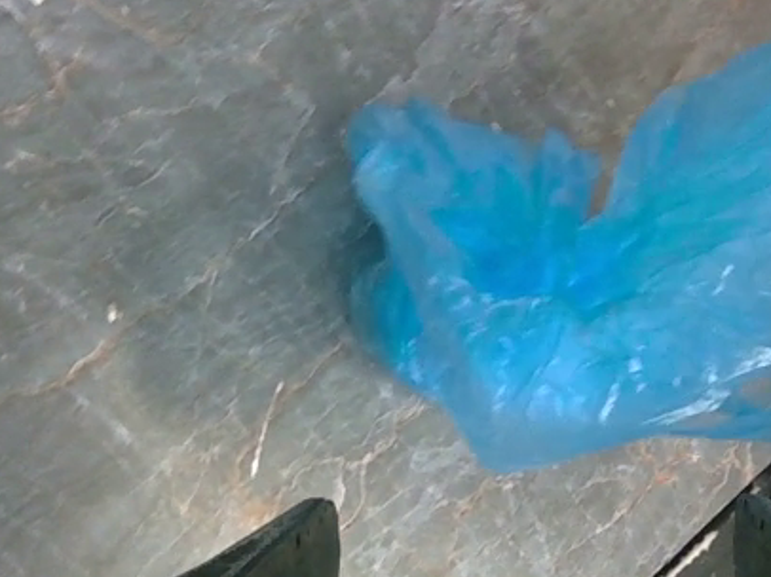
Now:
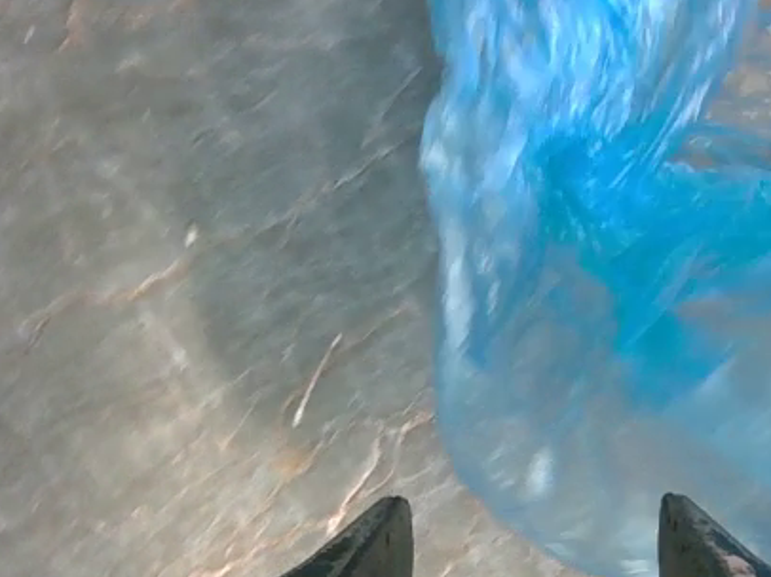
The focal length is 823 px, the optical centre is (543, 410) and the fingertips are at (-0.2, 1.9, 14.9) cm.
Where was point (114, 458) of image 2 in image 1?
[76, 541]
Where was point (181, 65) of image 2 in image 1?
[70, 151]
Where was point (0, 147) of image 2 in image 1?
out of view
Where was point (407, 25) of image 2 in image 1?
[295, 65]
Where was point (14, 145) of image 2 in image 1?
out of view
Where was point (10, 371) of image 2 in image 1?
out of view
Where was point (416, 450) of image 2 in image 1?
[382, 479]
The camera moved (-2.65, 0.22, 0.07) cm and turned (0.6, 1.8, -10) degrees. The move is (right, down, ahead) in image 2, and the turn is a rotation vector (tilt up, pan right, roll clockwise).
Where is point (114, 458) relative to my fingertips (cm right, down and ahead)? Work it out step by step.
Match in image 1: (76, 541)
Lens distortion: small
Without the rotation = (76, 541) rotated by (-0.6, -1.8, 10) degrees = (24, 465)
Disparity in x = 24 - 114 = -90 px
Pixels from centre = 24 - 543 = -519 px
Depth = (focal length * move right - pixels from centre * move ahead) / disparity = (823 * (-2.65) - (-519) * 0.07) / (-90) = (-2180.95 - (-36.33)) / (-90) = -2144.62 / (-90) = 23.8 cm
Right of the camera = (x - centre x) * depth / focal length = (114 - 543) * 23.8 / 823 = -12.4 cm
Down from the camera = (y - centre y) * depth / focal length = (458 - 410) * 23.8 / 823 = 1.4 cm
From the fingertips = (right, down, depth) - fingertips = (-12.4, 1.4, 23.8) - (-0.2, 1.9, 14.9) = (-12.2, -0.5, 8.9) cm
Would the fingertips close on that exact spot? no
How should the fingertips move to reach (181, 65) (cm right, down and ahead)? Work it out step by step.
Match in image 1: (70, 151)
Lens distortion: small
Without the rotation = (70, 151) rotated by (-0.6, -1.8, 10) degrees = (90, 74)
Disparity in x = 90 - 181 = -91 px
Pixels from centre = 90 - 543 = -453 px
Depth = (focal length * move right - pixels from centre * move ahead) / disparity = (823 * (-2.65) - (-453) * 0.07) / (-91) = (-2180.95 - (-31.71)) / (-91) = -2149.24 / (-91) = 23.6 cm
Right of the camera ≈ -10.5 cm
Down from the camera ≈ -10.0 cm
From the fingertips = (right, down, depth) - fingertips = (-10.5, -10.0, 23.6) - (-0.2, 1.9, 14.9) = (-10.3, -11.9, 8.7) cm
Would the fingertips close on that exact spot? no
